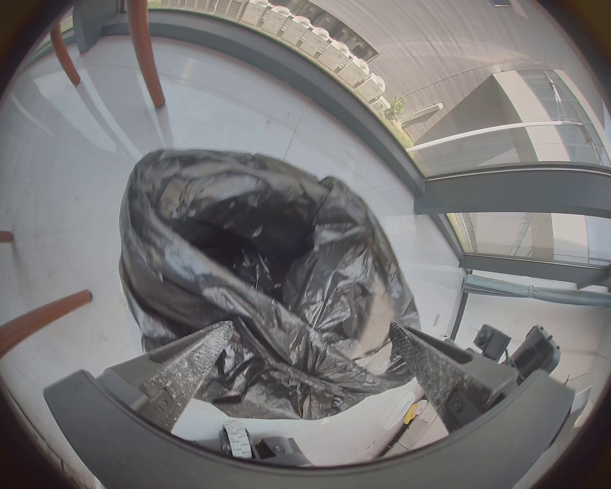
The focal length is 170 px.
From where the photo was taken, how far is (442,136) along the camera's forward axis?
1.360 ft

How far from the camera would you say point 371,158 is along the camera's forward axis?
20.88 inches

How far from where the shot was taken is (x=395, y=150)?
0.524m

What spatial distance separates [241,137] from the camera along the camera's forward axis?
1.019 feet

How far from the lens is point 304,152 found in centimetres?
39.4

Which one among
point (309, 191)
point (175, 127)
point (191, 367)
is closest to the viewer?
point (191, 367)

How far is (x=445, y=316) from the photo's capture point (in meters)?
1.373

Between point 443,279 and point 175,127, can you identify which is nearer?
point 175,127

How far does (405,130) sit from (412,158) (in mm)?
160

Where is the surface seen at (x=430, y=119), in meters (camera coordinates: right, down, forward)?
(0.412, -0.412, 0.381)

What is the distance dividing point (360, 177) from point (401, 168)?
227mm

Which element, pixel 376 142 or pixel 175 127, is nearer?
pixel 175 127

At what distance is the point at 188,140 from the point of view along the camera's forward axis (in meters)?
0.257

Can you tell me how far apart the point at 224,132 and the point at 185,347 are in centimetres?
38.9

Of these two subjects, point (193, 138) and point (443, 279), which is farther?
point (443, 279)

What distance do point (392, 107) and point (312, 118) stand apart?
0.911 ft

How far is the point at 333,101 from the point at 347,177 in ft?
0.757

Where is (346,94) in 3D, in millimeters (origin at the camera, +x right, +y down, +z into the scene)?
(124, -459, 387)

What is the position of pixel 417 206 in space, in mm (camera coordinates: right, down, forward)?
(541, -186, 692)

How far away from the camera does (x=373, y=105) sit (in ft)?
1.381

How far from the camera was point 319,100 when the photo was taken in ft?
1.261

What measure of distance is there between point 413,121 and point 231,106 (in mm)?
561

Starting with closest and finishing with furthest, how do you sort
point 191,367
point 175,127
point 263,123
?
point 191,367, point 175,127, point 263,123
